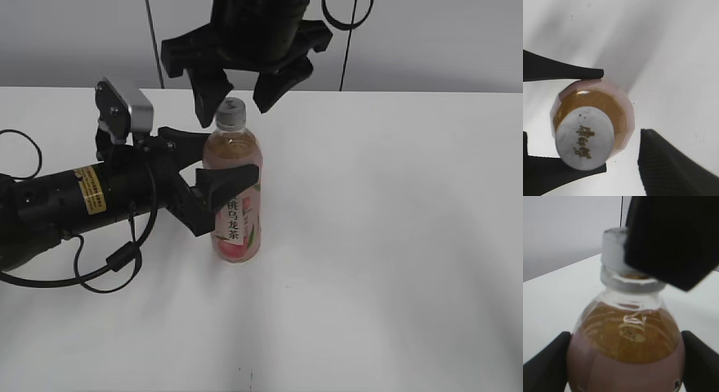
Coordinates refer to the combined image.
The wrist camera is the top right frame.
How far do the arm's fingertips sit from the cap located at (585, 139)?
0.8 cm

